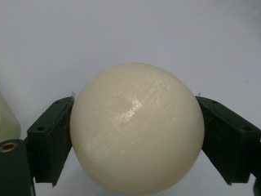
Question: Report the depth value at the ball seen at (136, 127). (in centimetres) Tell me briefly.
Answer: From the lens, the ball seen at (136, 127) is about 7.3 centimetres away.

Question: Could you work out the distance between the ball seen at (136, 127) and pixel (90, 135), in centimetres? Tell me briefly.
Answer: The distance from the ball seen at (136, 127) to pixel (90, 135) is 2.0 centimetres.

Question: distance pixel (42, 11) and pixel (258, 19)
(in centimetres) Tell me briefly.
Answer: The distance separating pixel (42, 11) and pixel (258, 19) is roughly 31.4 centimetres.

